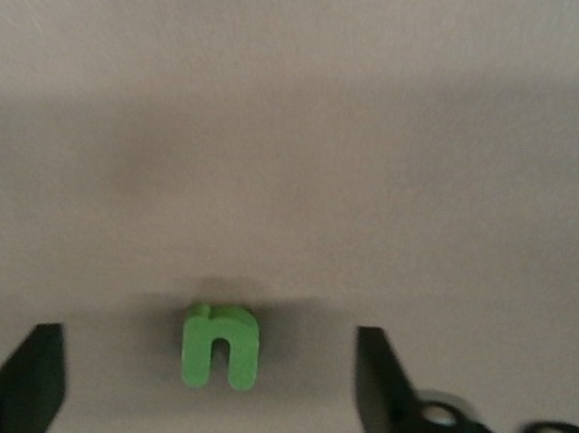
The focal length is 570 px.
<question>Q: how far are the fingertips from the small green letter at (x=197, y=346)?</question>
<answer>The gap is 0.6 centimeters.</answer>
